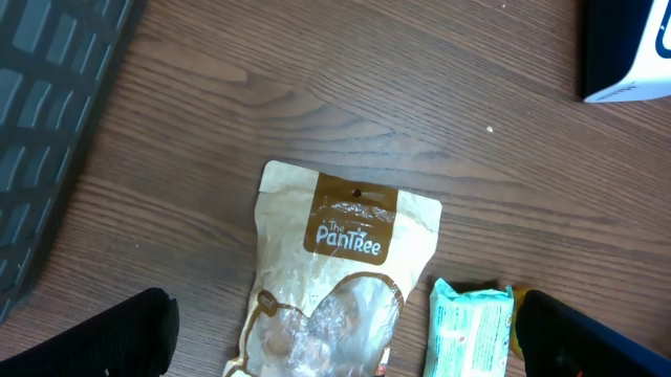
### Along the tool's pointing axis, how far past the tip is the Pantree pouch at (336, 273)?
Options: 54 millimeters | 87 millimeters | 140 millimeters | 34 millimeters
140 millimeters

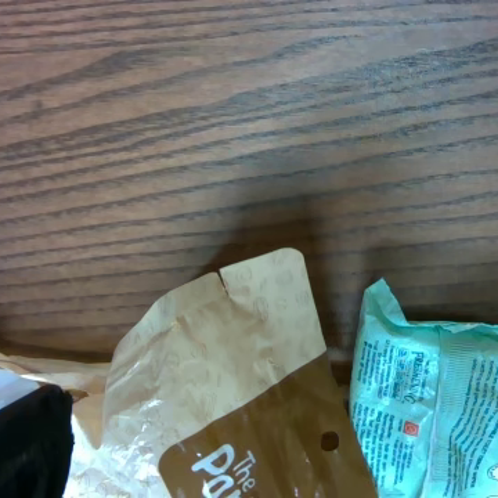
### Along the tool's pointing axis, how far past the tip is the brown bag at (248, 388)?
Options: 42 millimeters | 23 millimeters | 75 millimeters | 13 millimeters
42 millimeters

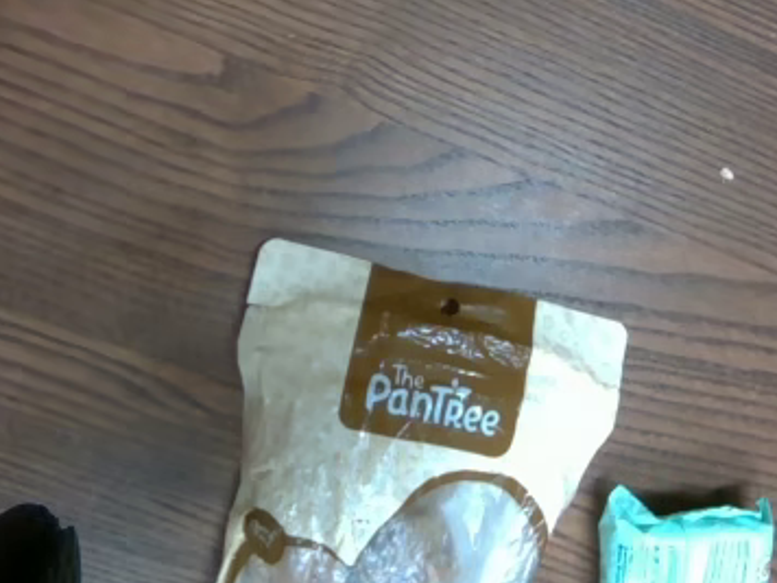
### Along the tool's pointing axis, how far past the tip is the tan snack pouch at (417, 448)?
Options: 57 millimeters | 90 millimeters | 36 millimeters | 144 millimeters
144 millimeters

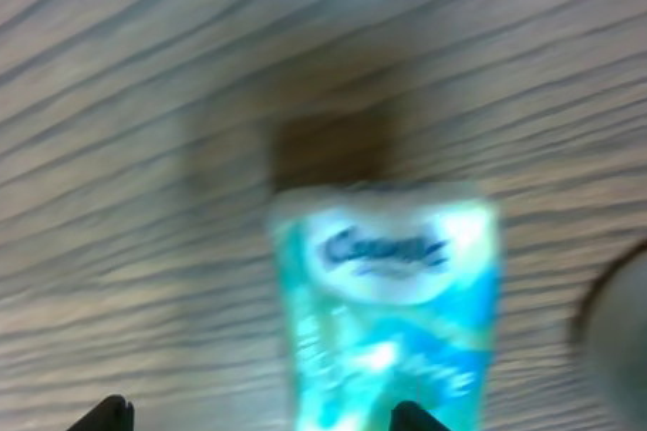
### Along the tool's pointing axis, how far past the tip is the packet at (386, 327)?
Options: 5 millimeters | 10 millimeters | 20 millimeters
20 millimeters

